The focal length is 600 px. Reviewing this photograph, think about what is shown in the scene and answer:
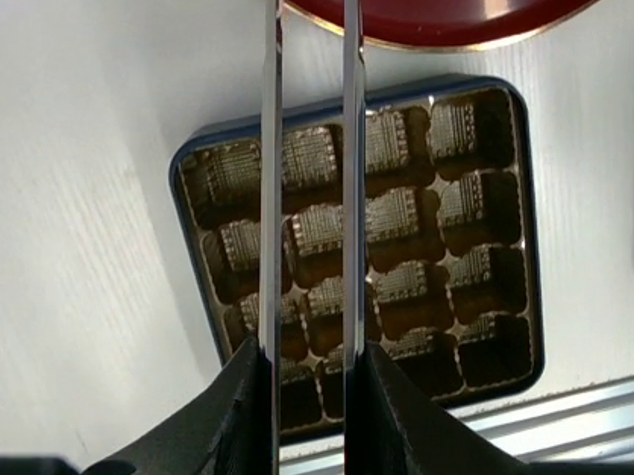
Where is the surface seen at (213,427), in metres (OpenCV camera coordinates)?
(-0.016, 0.029, 0.088)

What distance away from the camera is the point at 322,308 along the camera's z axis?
364 millimetres

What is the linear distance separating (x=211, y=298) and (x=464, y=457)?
25.4 cm

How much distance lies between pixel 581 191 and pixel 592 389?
0.485ft

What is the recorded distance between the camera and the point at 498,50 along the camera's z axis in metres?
0.347

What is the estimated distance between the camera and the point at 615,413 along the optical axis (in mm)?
424

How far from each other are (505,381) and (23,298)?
0.983 ft

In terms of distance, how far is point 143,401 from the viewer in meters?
0.393

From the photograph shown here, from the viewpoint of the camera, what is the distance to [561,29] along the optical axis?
346 millimetres

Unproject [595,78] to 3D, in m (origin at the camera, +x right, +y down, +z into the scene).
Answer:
(0.165, -0.094, 0.356)

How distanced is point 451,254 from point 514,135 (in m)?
0.071

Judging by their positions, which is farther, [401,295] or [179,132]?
[401,295]

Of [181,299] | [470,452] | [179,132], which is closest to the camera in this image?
[470,452]

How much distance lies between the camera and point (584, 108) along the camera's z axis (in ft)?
1.182

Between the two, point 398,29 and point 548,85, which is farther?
point 548,85

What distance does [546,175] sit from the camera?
37.0 centimetres

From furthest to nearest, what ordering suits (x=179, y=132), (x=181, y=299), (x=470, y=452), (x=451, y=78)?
1. (x=181, y=299)
2. (x=179, y=132)
3. (x=451, y=78)
4. (x=470, y=452)

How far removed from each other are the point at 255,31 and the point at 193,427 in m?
0.284

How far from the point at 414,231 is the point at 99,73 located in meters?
0.202

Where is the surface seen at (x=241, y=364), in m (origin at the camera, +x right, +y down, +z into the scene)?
(-0.016, 0.026, 0.122)

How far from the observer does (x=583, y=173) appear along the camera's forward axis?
1.219 ft

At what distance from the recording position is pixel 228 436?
85 millimetres

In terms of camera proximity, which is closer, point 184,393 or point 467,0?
point 467,0
